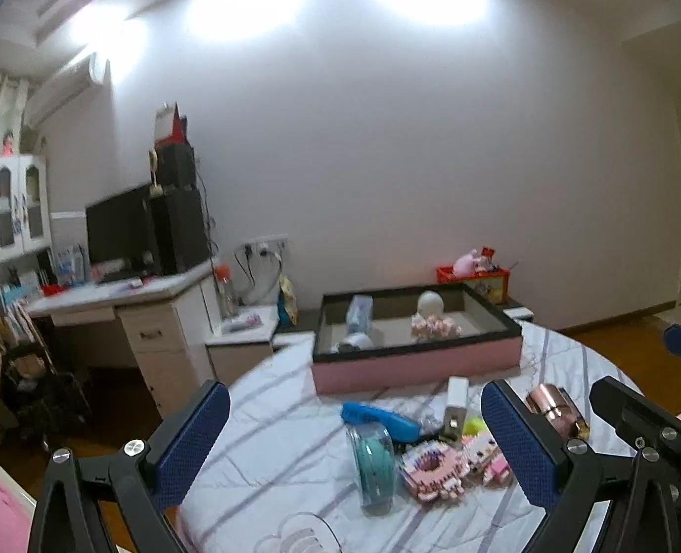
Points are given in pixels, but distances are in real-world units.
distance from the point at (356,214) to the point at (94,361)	2.2 metres
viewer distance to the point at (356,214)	1.4 metres
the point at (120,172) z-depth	1.4 metres
